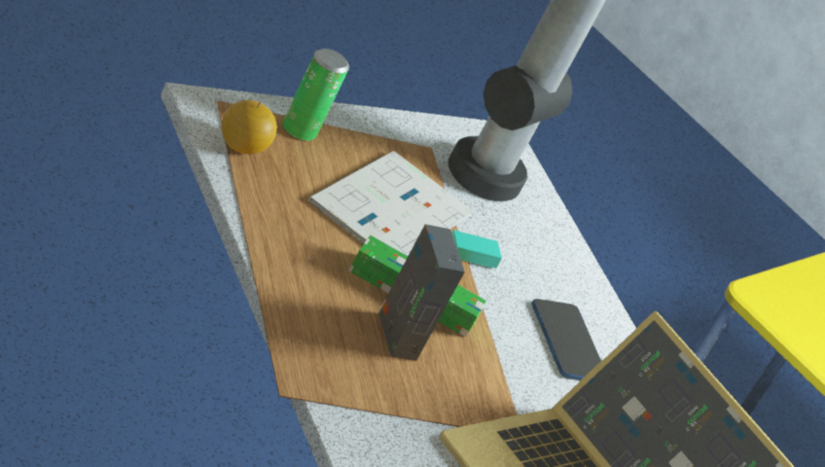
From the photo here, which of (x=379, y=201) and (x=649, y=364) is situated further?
(x=379, y=201)

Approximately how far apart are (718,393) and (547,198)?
611 mm

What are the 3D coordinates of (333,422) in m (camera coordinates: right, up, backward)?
(-0.099, -0.236, -2.888)

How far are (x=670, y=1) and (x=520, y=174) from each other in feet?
8.32

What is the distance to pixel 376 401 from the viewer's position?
2951 mm

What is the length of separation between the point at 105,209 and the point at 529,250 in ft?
4.84

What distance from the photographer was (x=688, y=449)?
2971 millimetres

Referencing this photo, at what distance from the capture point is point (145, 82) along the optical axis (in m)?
5.03

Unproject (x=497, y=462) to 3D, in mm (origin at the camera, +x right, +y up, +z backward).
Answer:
(108, -290, -2938)

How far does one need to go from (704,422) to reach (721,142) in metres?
2.95

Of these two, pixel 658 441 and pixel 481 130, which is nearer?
pixel 658 441

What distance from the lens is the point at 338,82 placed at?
3289 millimetres

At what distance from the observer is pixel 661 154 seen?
5692 mm

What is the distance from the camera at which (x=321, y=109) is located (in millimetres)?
3312

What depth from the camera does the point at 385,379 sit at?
2993 mm

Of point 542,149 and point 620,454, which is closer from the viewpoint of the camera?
point 620,454

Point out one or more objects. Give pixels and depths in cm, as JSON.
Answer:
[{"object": "block", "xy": [478, 249], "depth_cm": 327.1}, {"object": "box", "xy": [420, 292], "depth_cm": 298.4}]

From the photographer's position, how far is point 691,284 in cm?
528.2
